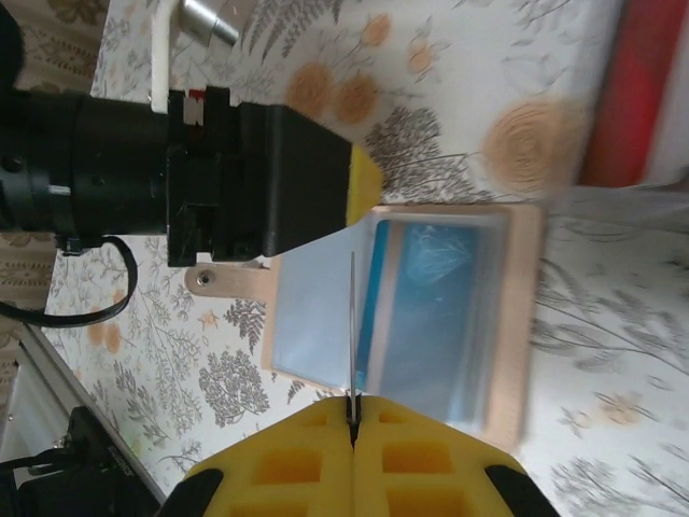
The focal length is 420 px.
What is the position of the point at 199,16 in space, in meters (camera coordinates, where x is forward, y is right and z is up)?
(0.159, -0.056, 0.092)

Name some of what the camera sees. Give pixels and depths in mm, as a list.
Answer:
- open card holder (517, 324): 180 mm
- desk (603, 453): 158 mm

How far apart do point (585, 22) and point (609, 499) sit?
0.619 feet

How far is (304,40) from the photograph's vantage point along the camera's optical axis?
27.3 centimetres

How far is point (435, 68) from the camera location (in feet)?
0.699

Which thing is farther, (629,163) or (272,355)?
(272,355)

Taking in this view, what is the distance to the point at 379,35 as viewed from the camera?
0.774 feet

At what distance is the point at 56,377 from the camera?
482 millimetres

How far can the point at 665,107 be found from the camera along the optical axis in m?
0.154

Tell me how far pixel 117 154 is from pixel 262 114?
0.055 metres

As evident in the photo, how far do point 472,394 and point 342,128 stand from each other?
0.161m

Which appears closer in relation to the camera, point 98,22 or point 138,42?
point 138,42

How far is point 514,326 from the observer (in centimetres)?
18.1

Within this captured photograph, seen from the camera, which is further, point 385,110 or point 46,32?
point 46,32

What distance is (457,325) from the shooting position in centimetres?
19.3

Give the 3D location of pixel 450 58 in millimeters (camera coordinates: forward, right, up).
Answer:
(208, 51, 99)

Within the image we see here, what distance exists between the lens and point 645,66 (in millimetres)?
159

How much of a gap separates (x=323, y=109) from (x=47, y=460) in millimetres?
381
